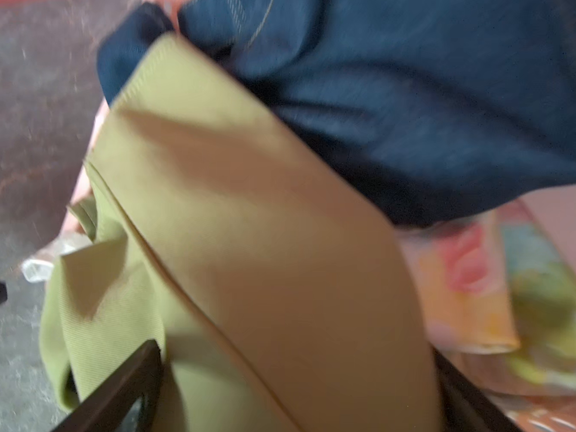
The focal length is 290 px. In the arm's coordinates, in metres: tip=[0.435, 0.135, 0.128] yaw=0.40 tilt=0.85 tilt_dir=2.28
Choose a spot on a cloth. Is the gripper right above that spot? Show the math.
Cloth: pixel (561, 100)
Going straight down, the gripper lands at: (334, 331)
Gap right in the picture: about 0.101 m
Gap up in the picture: about 0.081 m
Picture right, in the arm's axes = (cos(yaw), sin(yaw)) = (cos(0.40), sin(0.40)) = (0.921, 0.389)
Picture up, in the arm's axes = (-sin(yaw), cos(yaw)) = (-0.389, 0.921)
Move = gap right * picture right + gap up * picture up = 0.101 * (0.921, 0.389) + 0.081 * (-0.389, 0.921) = (0.062, 0.114) m
Target = tip + move = (0.435, 0.135) + (0.062, 0.114) = (0.497, 0.249) m
Distance to move = sqrt(0.062^2 + 0.114^2) = 0.130 m
Lined up (within 0.02 m)? 0.130 >= 0.02, so no
